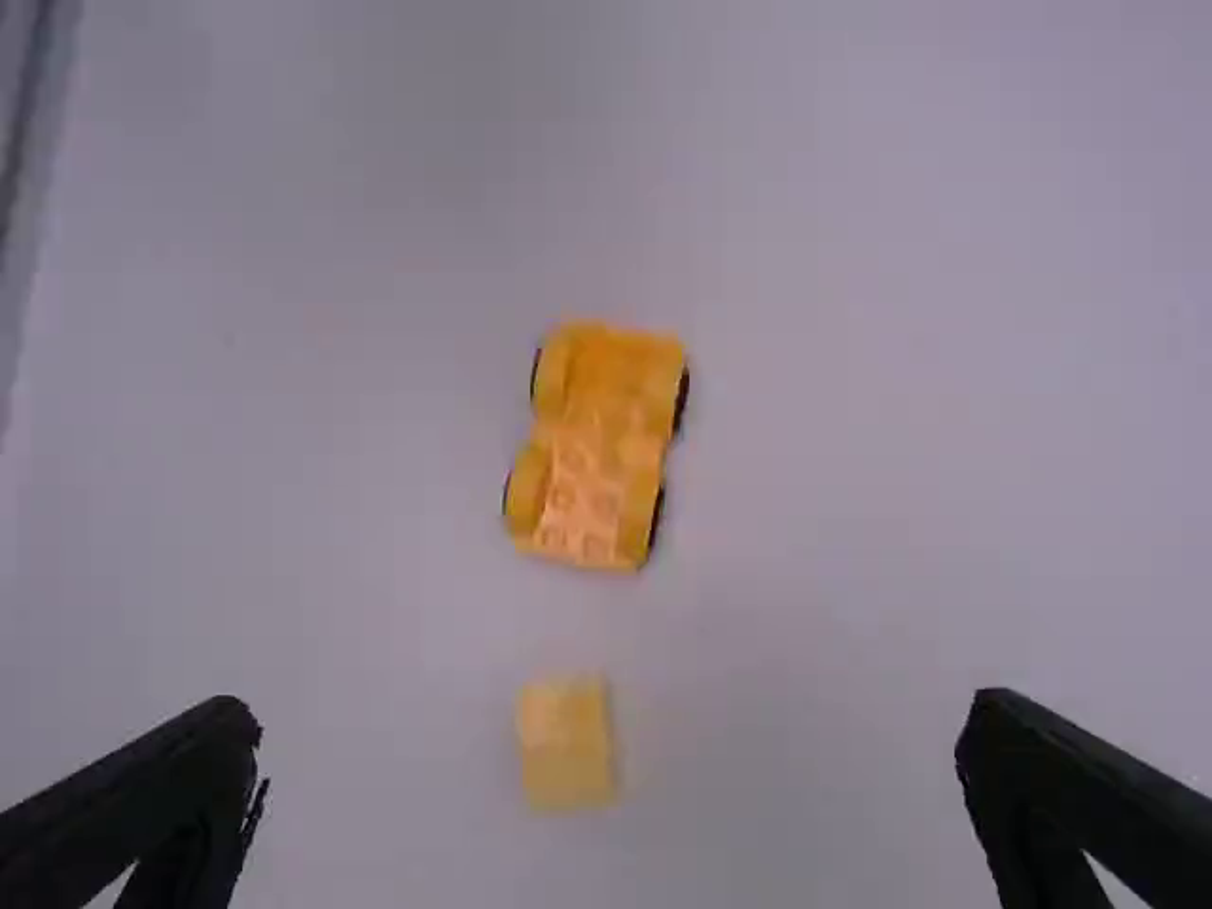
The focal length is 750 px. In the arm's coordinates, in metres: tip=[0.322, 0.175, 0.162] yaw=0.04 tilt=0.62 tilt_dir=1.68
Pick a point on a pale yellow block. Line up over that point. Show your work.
Pale yellow block: at (565, 730)
Where the gripper would land: (641, 638)
Gap right in the image ≈ -0.027 m
Gap up in the image ≈ -0.032 m
Image right, in the arm's axes = (cos(yaw), sin(yaw)) = (cos(0.04), sin(0.04)) = (0.999, 0.040)
Image up, in the arm's axes = (-sin(yaw), cos(yaw)) = (-0.040, 0.999)
Move = gap right × image right + gap up × image up = -0.027 × (0.999, 0.040) + (-0.032) × (-0.040, 0.999) = (-0.026, -0.033) m
Goal = tip + move = (0.322, 0.175) + (-0.026, -0.033) = (0.296, 0.142) m
Length of the move = √((-0.026)² + (-0.033)²) = 0.042 m
Lined up before moving (within 0.02 m)? 0.042 ≥ 0.02, so no
